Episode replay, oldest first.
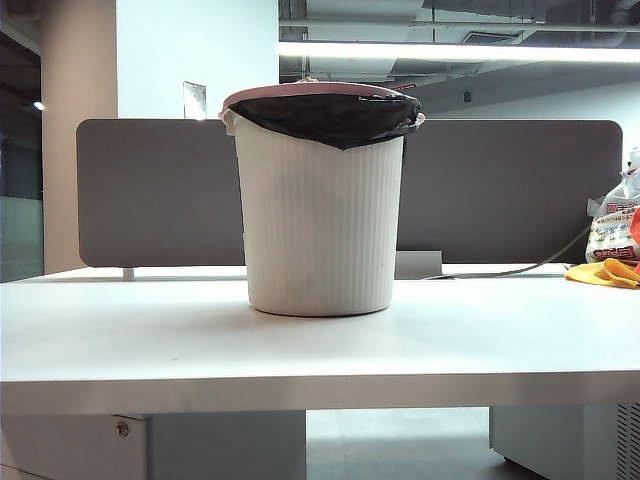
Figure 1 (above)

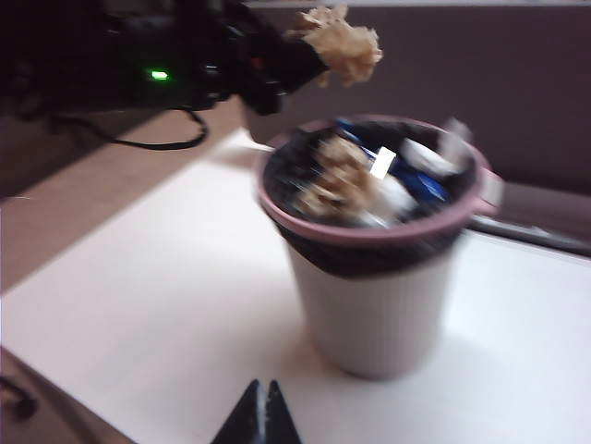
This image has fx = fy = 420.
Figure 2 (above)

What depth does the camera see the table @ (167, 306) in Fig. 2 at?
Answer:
Around 69.2 centimeters
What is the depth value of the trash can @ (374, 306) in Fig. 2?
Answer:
Around 44.8 centimeters
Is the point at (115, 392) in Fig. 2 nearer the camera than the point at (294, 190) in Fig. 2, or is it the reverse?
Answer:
The point at (294, 190) in Fig. 2
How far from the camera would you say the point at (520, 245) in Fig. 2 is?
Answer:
Around 71.3 centimeters
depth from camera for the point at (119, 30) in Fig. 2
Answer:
Around 24.0 centimeters
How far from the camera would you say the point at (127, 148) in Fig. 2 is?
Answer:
Around 306.4 centimeters
